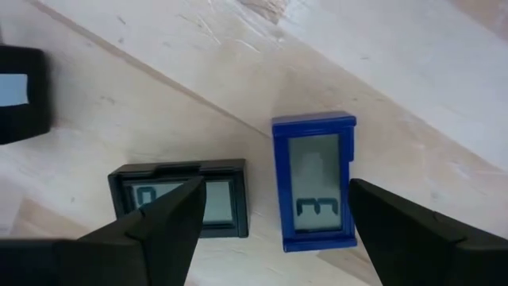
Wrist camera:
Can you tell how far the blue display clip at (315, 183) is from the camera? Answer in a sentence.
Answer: The scene depth at the blue display clip at (315, 183) is 12.1 centimetres.
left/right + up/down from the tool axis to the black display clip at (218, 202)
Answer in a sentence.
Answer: The planar move that aligns the end effector with the black display clip at (218, 202) is 2.7 centimetres left and 1.3 centimetres down.
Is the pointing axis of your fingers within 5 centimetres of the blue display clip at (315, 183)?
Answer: yep
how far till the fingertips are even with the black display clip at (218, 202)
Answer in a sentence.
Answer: Counting only the direction the gripper points, the black display clip at (218, 202) is ahead of the jaw tips by 0.8 centimetres.
